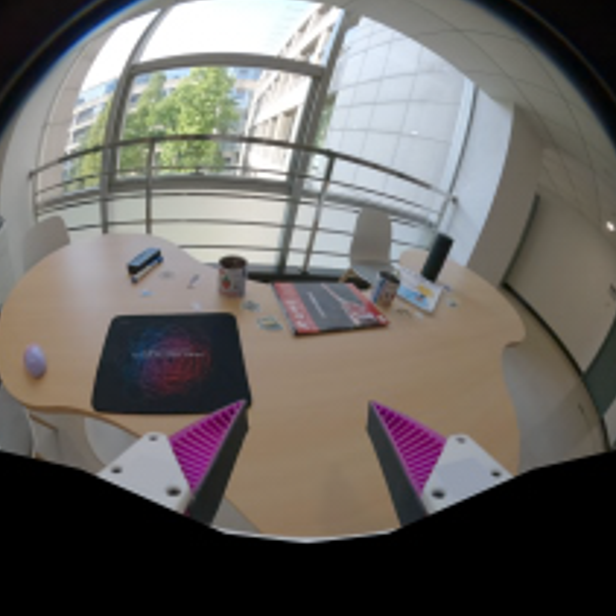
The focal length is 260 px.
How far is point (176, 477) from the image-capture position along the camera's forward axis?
0.065 m

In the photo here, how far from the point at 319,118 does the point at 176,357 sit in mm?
1838

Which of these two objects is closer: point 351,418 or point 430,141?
point 351,418

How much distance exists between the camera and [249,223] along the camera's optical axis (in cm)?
180.4

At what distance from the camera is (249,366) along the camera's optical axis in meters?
0.459

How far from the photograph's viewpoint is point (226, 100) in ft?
4.021

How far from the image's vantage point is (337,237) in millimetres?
2123

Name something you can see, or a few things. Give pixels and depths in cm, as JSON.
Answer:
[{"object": "colourful magazine", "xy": [331, 305], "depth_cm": 67.8}, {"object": "dark cup", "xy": [235, 275], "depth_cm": 57.8}, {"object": "dark mouse mat", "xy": [173, 360], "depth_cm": 41.7}, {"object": "pale wooden table", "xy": [302, 395], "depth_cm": 43.1}, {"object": "railing", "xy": [243, 167], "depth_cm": 158.0}]

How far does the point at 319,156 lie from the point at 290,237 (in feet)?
2.290

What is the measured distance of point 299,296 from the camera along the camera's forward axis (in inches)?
26.69

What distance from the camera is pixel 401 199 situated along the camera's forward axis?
2028mm

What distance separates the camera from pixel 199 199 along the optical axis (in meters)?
1.603

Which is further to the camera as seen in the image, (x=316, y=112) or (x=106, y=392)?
(x=316, y=112)

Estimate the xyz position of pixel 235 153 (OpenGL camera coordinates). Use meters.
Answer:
(-0.506, 1.080, -1.489)

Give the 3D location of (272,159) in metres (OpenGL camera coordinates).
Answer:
(-0.252, 1.078, -1.613)

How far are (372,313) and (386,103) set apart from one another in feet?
6.648

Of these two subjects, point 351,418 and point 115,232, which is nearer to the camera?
point 351,418

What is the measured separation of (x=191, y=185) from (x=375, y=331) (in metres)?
1.630
